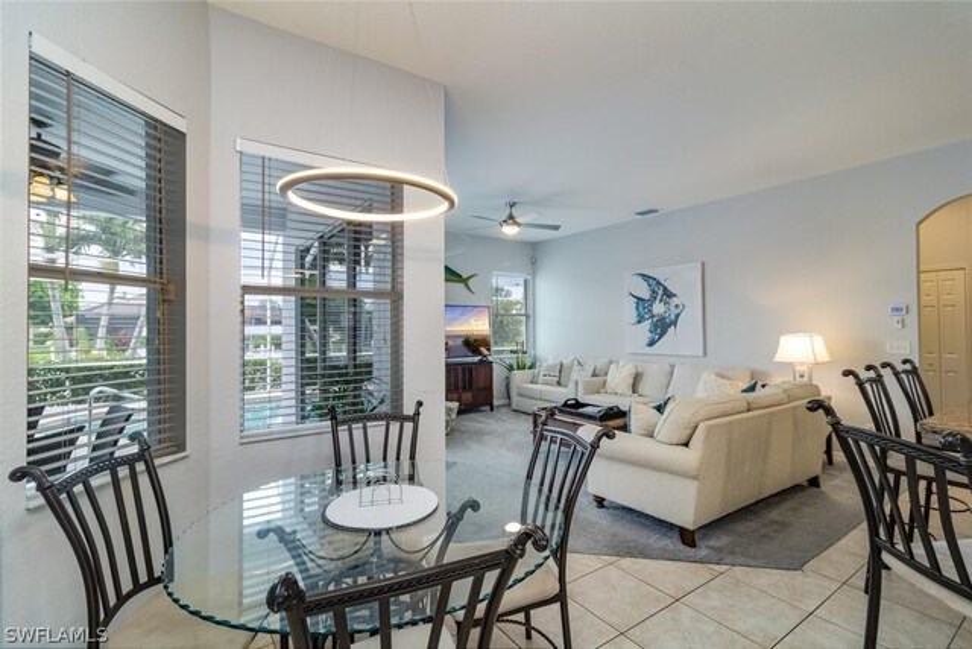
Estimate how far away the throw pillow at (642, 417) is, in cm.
311.3
